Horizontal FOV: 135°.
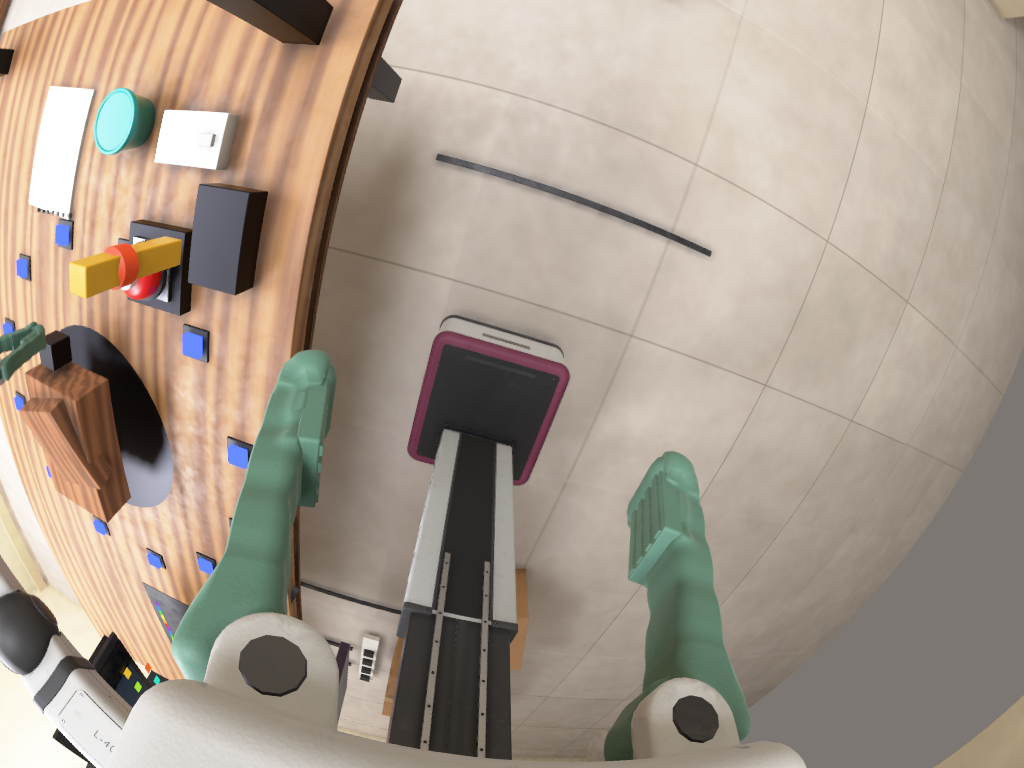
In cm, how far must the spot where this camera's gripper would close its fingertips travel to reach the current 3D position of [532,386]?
105.2

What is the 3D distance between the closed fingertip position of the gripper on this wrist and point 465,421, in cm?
110.3

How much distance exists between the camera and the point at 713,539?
1.786 metres

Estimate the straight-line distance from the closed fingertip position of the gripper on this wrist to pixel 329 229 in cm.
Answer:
57.0

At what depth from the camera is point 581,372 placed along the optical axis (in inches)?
56.40

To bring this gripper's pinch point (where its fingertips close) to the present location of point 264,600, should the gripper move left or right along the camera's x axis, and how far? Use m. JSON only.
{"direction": "left", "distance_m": 0.032}

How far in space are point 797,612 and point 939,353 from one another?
1824 mm

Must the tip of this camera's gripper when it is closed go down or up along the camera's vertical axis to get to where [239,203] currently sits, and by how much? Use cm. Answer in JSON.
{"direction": "up", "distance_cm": 24.7}

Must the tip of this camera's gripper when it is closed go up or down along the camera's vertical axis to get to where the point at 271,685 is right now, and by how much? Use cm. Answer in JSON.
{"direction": "down", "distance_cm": 1.9}

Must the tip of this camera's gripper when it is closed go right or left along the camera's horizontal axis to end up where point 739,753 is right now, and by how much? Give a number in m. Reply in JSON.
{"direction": "right", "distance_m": 0.036}

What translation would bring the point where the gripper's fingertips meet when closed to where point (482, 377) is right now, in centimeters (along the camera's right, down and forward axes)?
(-7.4, -3.6, 103.7)

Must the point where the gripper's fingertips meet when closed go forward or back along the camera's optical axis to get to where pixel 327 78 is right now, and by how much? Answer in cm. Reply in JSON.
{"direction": "forward", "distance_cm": 29.3}

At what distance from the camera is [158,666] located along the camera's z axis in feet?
3.654

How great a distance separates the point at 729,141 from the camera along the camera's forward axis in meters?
1.112

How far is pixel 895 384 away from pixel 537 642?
2.248 m

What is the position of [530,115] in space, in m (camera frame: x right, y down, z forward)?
(0.054, -0.778, 1.097)

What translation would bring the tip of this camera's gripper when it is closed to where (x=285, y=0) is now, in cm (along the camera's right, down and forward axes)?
(-23.6, -42.7, 15.6)

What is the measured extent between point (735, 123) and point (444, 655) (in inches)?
62.24

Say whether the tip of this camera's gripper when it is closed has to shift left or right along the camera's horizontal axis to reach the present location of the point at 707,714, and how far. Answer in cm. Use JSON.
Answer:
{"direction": "right", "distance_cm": 3.8}

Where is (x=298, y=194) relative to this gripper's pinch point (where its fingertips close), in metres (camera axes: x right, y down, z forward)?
(-0.276, -0.268, 0.355)
